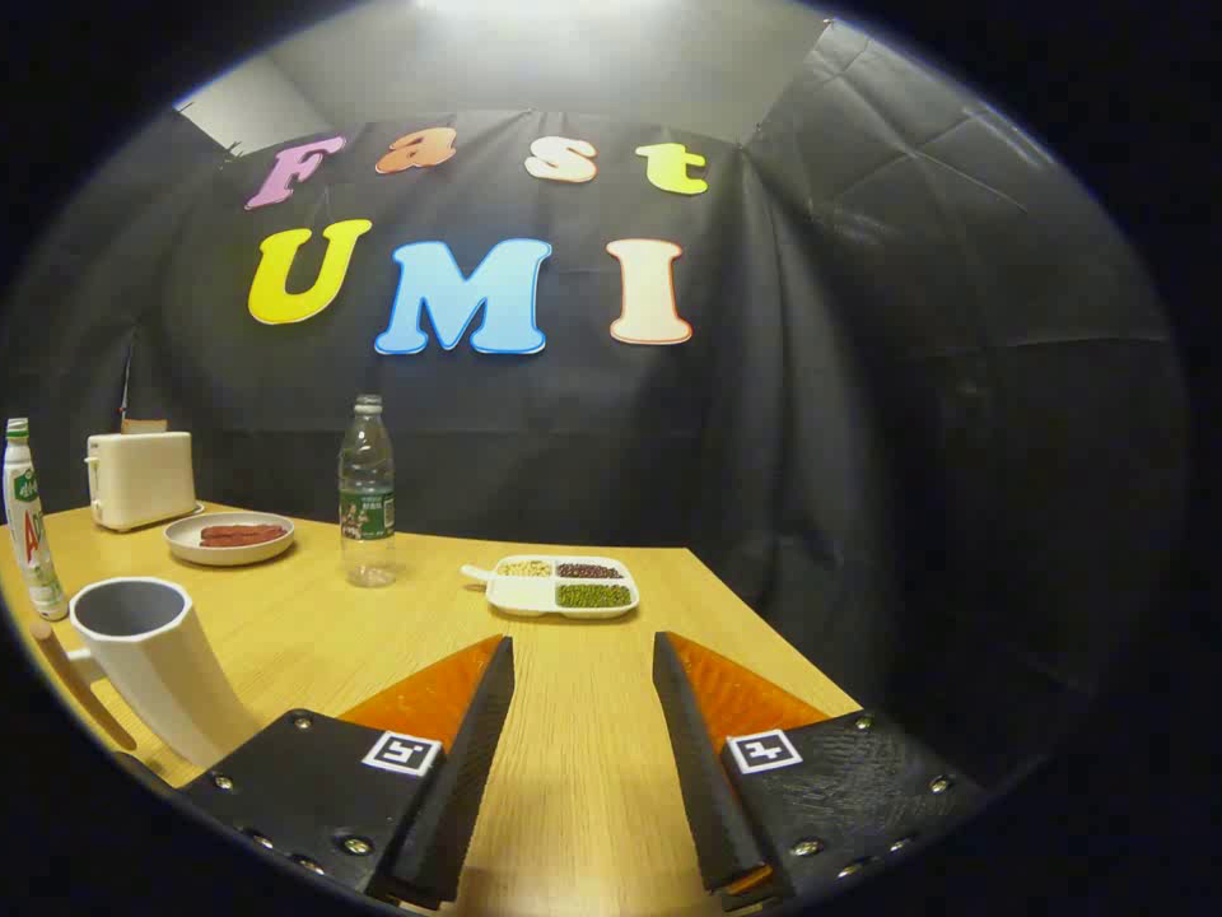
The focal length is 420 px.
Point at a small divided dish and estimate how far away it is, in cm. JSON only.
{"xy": [525, 594], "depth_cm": 38.8}
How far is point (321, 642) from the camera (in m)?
0.259
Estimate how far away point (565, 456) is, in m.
0.759
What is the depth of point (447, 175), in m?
0.694
